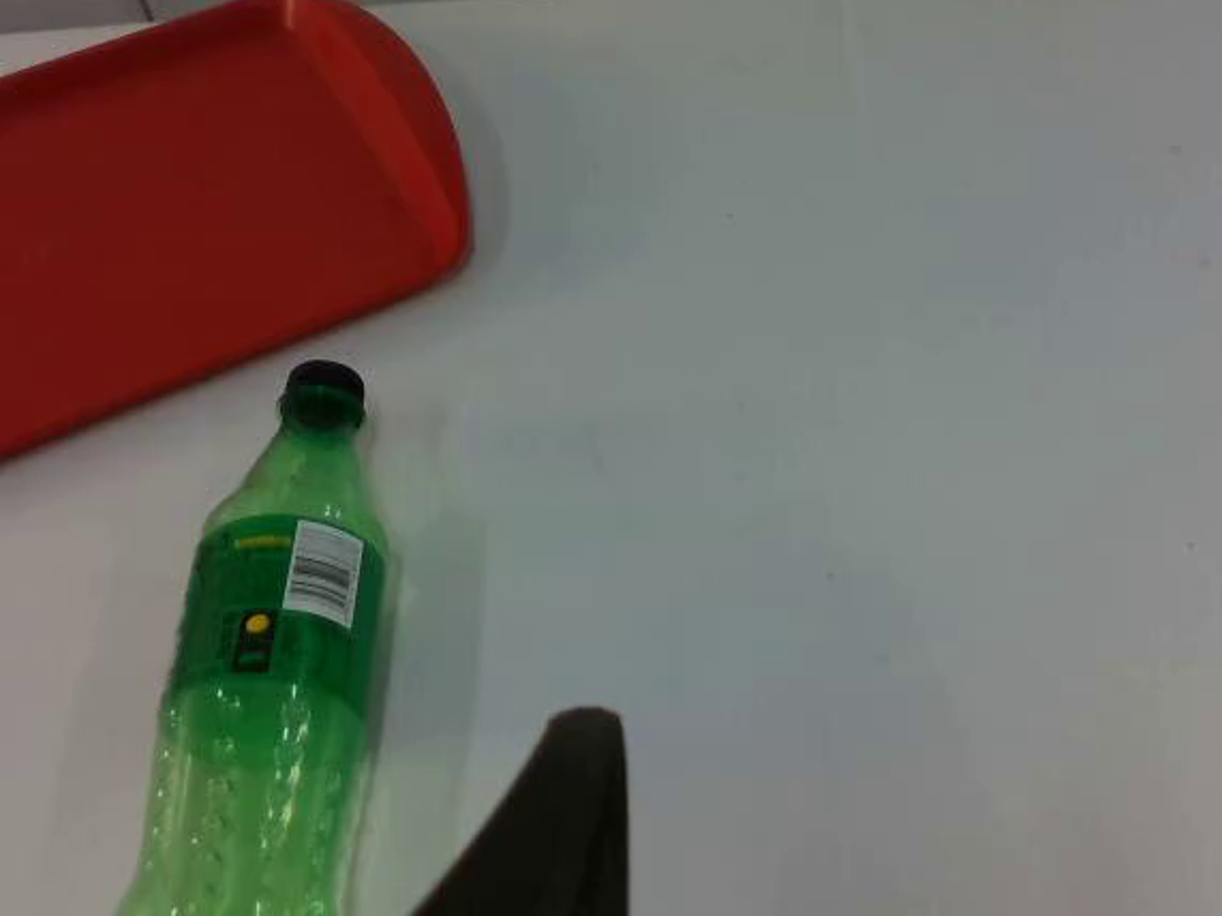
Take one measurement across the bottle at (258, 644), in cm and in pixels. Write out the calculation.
Physical size ~ 5.9 cm
Edges: (180, 629), (371, 667)
Size in pixels = sqrt((371 - 180)**2 + (667 - 629)**2) = 195 px
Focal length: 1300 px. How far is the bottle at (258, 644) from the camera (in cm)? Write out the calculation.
Distance from the camera = focal length * physical size / size in pixels = 1300 * 5.9 / 195 = 39.3 cm
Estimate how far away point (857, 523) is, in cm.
47.6
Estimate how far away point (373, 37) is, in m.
0.647
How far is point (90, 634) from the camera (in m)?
0.471
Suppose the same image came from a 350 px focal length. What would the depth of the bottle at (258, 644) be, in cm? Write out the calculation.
Distance from the camera = focal length * physical size / size in pixels = 350 * 5.9 / 195 = 10.6 cm
